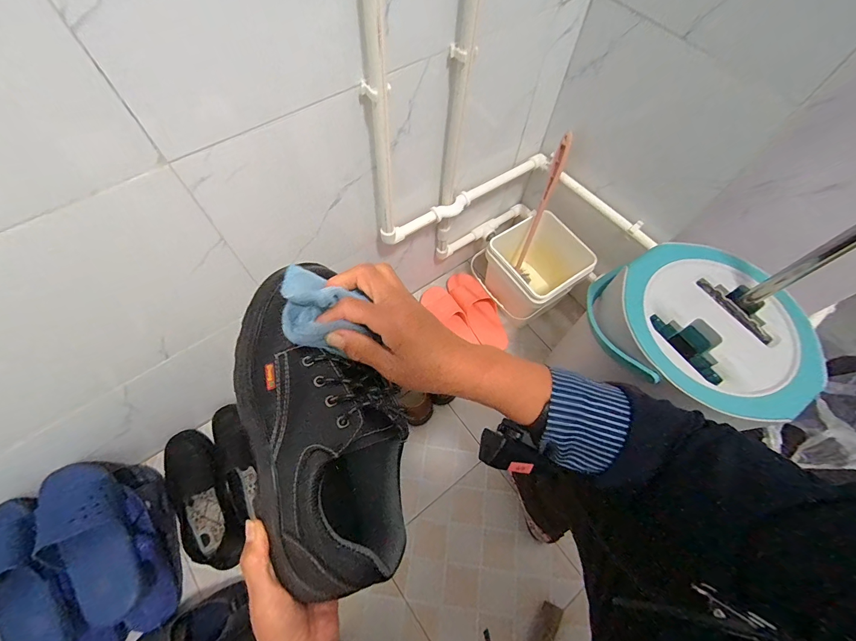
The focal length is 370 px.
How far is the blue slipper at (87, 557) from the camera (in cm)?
59.2
